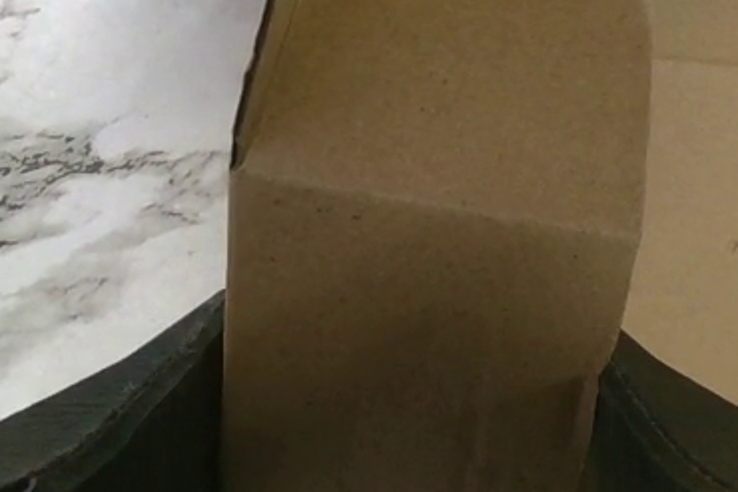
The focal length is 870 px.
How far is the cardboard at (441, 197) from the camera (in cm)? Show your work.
Real span ≈ 4.7 cm
Edges: (232, 184), (640, 210)
Span in pixels = √((640 − 232)² + (210 − 184)²) = 409 px
Depth = focal length × real span / span in pixels = 870 × 4.7 / 409 = 10.0 cm
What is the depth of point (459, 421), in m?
0.109
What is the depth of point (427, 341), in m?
0.105
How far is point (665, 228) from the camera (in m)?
0.217
